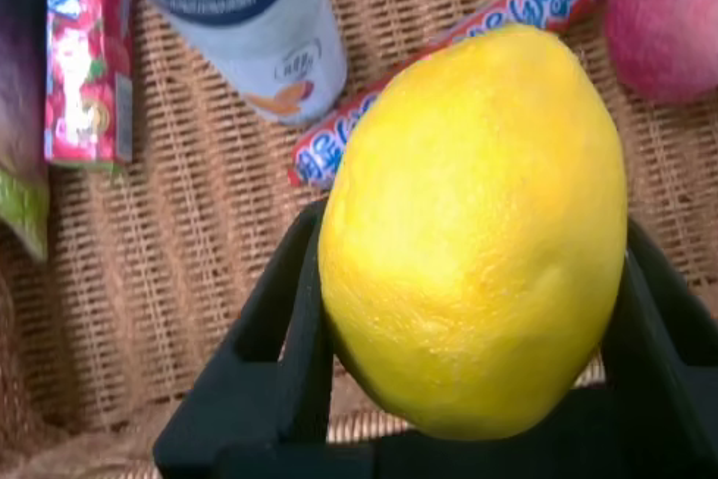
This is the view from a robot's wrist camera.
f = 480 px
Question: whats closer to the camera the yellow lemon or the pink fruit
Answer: The yellow lemon.

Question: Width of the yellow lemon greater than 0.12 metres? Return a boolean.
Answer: False

